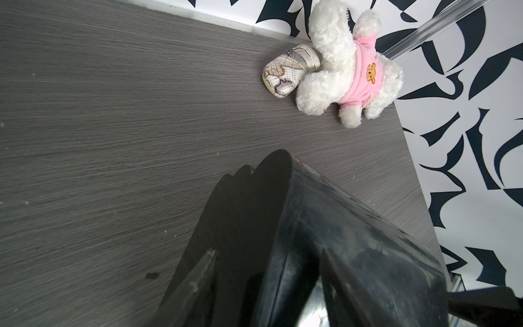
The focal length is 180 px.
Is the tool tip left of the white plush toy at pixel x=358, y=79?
Yes
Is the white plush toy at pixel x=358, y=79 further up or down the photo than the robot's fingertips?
Up
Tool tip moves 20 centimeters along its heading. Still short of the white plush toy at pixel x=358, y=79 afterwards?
Yes
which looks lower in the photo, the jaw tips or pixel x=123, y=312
Pixel x=123, y=312
